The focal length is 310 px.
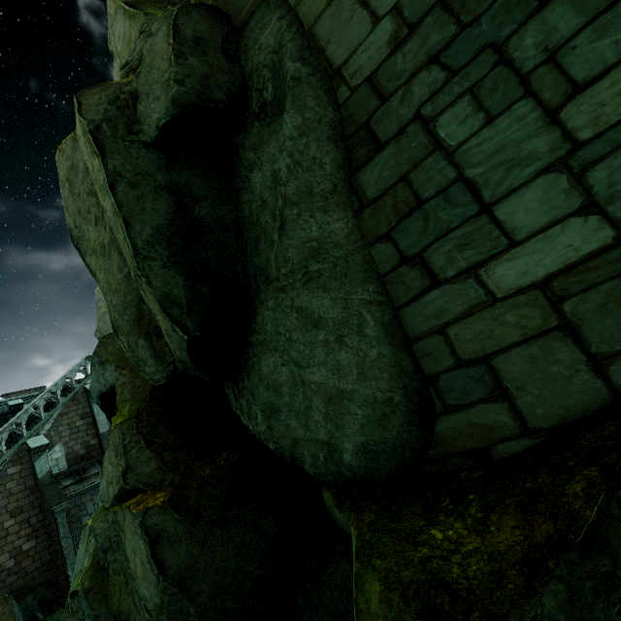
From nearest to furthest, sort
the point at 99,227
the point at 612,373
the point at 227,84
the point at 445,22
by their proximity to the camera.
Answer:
the point at 612,373
the point at 445,22
the point at 227,84
the point at 99,227

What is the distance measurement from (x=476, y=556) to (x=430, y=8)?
527 cm

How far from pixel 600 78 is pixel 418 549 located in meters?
4.32

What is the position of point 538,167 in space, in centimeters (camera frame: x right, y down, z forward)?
(216, -136, 295)

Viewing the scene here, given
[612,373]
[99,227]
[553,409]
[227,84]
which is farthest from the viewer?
[99,227]

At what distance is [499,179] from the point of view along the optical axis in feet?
10.3

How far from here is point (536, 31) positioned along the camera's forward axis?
290 cm

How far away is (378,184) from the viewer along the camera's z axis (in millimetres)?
3824

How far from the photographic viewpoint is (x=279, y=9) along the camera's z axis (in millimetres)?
4469

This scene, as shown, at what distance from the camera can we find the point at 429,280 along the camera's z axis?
140 inches

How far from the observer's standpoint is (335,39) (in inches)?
159

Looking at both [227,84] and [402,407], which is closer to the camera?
[402,407]

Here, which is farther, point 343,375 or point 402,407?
point 343,375

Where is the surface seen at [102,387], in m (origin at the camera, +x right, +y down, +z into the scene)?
(-5.05, 1.87, 7.53)

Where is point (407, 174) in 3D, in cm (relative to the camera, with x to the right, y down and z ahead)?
(113, -159, 363)

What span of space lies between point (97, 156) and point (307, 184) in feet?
10.4

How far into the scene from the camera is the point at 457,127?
331 cm

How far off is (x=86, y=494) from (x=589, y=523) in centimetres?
2170

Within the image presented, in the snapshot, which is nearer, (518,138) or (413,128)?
(518,138)

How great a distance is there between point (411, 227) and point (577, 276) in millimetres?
1623

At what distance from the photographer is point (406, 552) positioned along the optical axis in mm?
2641

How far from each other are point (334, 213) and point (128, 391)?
6.04 m

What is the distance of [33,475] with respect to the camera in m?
16.2
